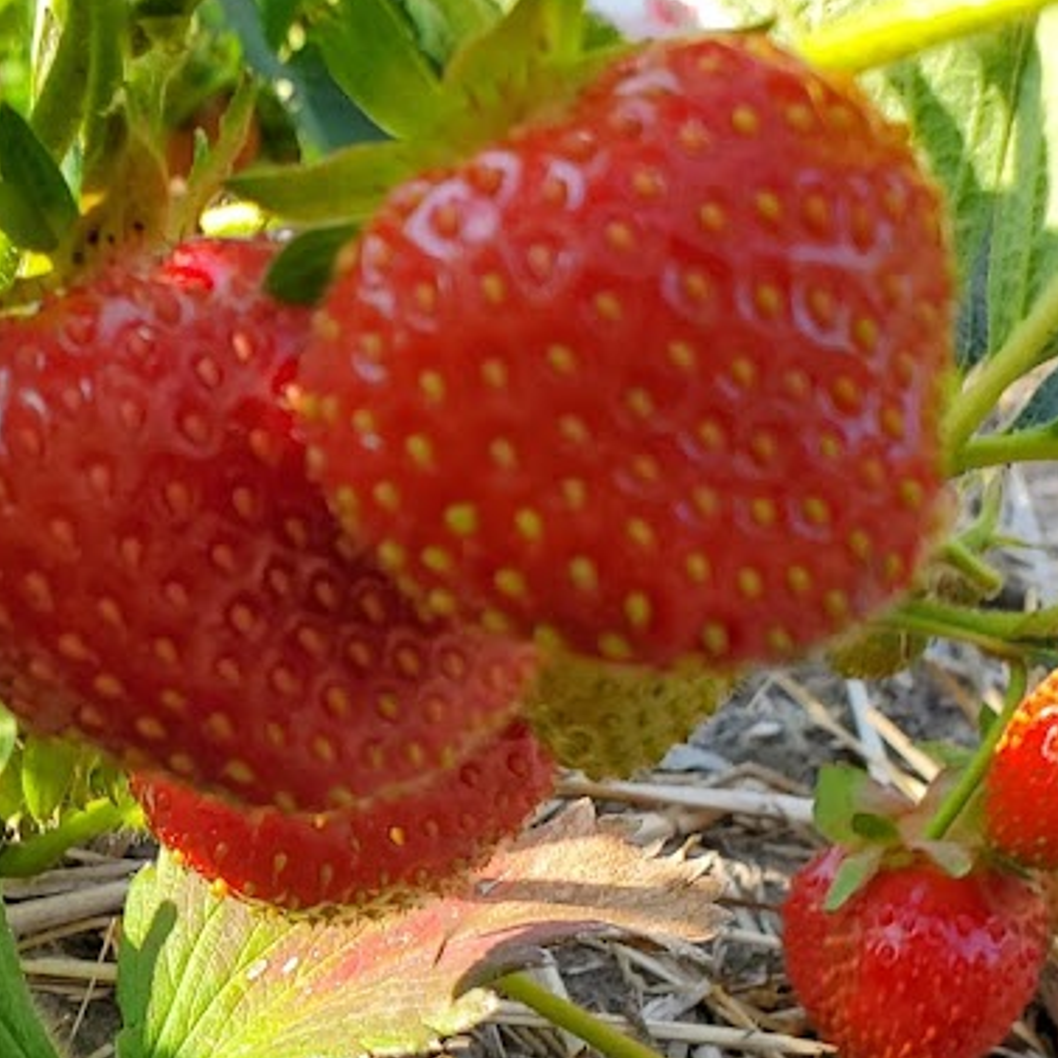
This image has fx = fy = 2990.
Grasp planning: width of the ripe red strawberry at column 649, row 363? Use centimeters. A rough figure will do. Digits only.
3
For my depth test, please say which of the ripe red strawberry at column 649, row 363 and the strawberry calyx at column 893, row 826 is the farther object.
strawberry calyx
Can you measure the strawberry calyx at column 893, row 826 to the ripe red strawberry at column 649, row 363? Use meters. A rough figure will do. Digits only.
0.16
